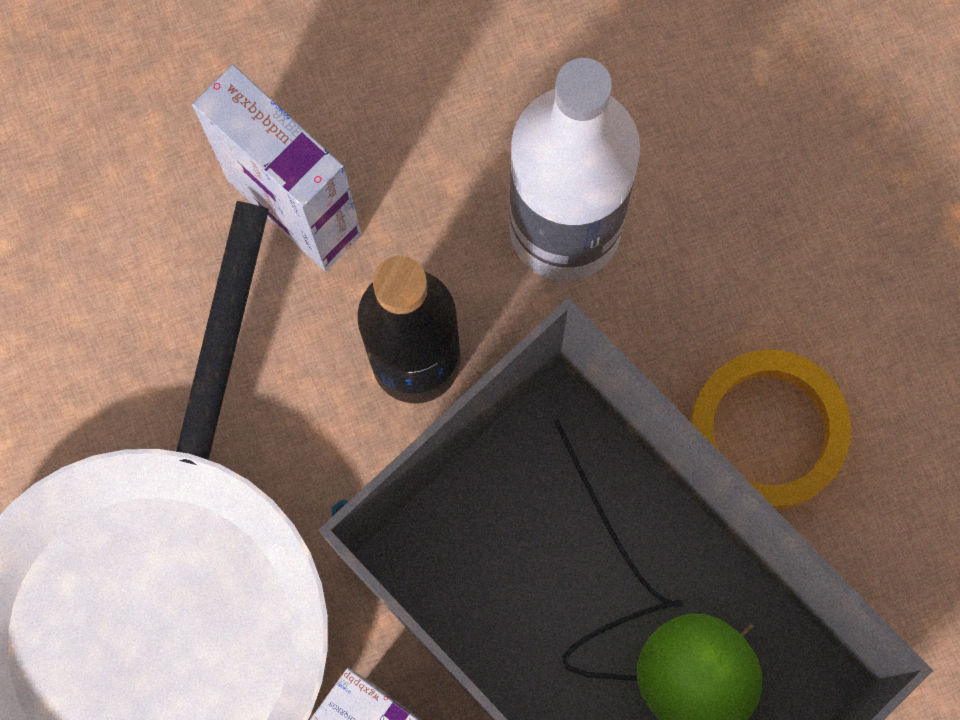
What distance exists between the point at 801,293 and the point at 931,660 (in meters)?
0.257

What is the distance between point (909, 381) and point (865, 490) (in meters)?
0.080

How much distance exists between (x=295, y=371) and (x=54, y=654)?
0.797 ft

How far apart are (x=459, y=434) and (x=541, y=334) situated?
0.106m

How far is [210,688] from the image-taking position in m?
1.328

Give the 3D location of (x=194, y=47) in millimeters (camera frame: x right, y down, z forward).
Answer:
(-198, -216, 1415)

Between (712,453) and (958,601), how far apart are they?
0.840 ft

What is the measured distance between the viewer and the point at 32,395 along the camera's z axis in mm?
1370

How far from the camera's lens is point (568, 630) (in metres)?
1.334

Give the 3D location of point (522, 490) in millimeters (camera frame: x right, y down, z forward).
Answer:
(28, 86, 1352)

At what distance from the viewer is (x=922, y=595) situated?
4.394 ft

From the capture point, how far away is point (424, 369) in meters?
1.254

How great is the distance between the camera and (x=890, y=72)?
140.7 centimetres

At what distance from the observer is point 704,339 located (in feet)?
4.504

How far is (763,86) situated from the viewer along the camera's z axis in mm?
1406

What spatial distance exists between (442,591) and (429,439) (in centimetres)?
17.9

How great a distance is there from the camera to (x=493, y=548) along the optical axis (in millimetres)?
1344

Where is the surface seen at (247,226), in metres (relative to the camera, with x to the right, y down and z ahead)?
(-0.150, -0.086, 1.315)
